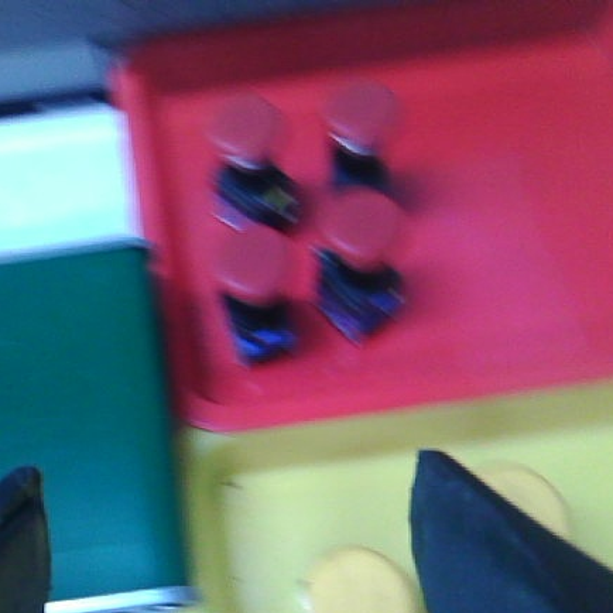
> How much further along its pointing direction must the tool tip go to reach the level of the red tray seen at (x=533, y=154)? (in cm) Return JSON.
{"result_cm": 33.1}
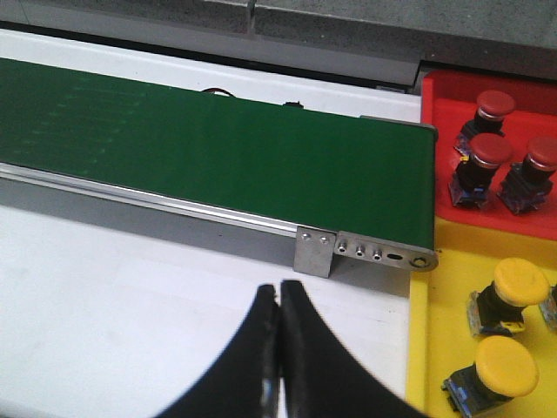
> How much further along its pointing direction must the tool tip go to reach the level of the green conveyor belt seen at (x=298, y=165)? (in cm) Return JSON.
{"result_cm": 28.3}
